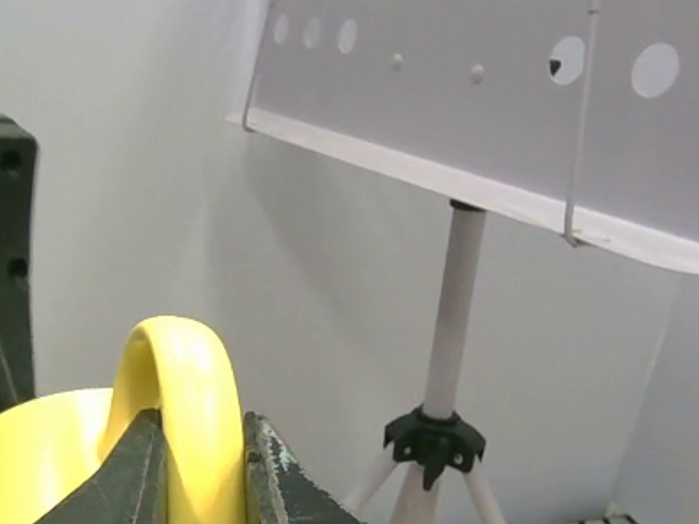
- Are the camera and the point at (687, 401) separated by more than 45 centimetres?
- Yep.
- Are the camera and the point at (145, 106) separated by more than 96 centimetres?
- Nope.
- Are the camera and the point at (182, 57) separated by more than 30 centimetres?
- Yep.
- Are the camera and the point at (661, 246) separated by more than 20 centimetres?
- Yep.
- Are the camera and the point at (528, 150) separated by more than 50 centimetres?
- Nope.
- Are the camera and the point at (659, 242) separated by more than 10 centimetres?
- Yep.
